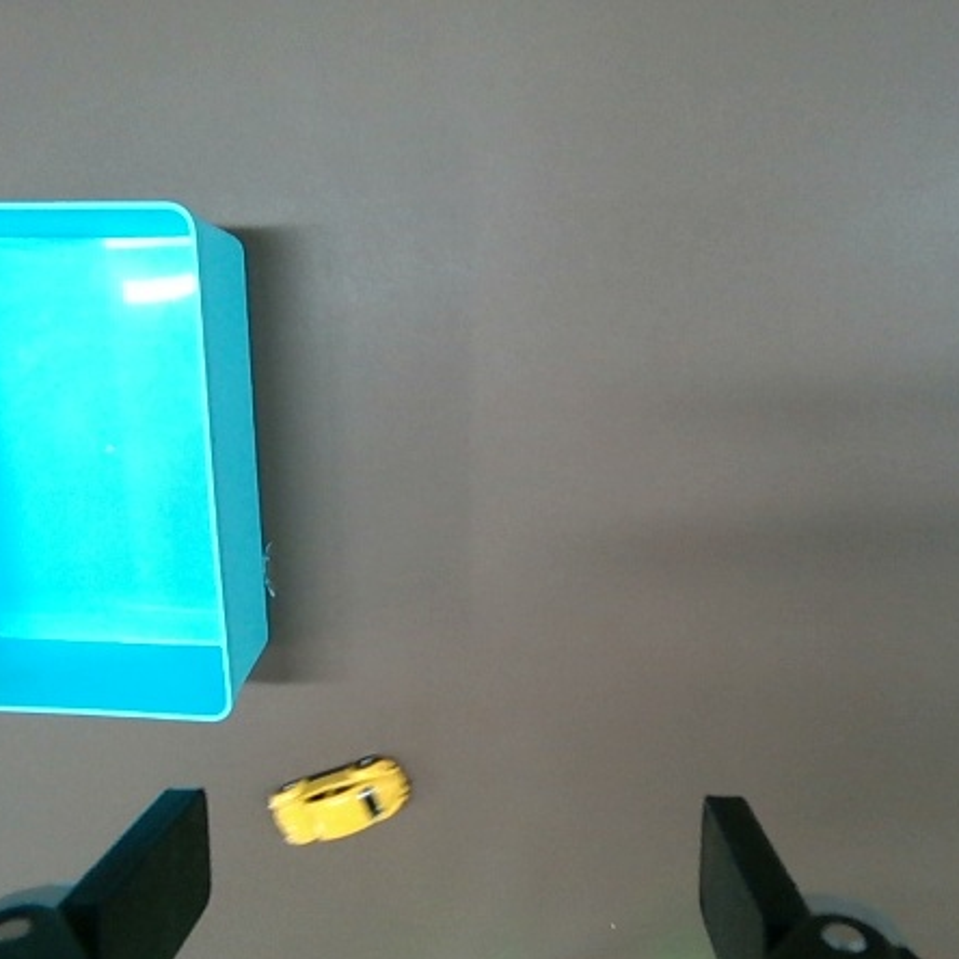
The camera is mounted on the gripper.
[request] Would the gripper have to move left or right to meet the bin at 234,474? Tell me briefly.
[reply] Measured against the claw, the bin at 234,474 lies left.
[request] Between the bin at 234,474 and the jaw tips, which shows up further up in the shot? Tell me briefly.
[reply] In the shot, the bin at 234,474 appears further up.
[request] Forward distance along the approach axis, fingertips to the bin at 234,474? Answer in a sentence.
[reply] The remaining forward travel before the fingers are even with the bin at 234,474 is 15.7 in.
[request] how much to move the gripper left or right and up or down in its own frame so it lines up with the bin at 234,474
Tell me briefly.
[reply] It's 6.8 in left and 2.5 in up.
